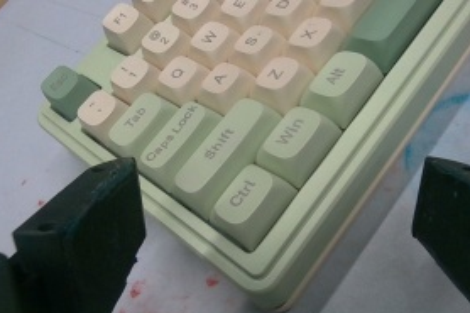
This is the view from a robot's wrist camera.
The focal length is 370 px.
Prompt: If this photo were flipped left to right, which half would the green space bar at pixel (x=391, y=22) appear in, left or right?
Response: left

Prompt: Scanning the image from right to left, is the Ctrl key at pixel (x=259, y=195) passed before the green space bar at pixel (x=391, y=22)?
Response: no

